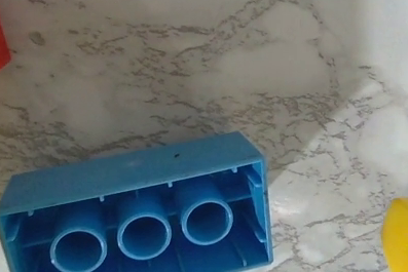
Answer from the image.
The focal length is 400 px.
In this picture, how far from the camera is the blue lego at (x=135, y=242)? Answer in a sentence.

The blue lego at (x=135, y=242) appears at a camera distance of 9.9 centimeters.

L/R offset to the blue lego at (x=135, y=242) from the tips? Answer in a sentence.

The side offset from the fingertips to the blue lego at (x=135, y=242) works out to 1.3 centimeters left.

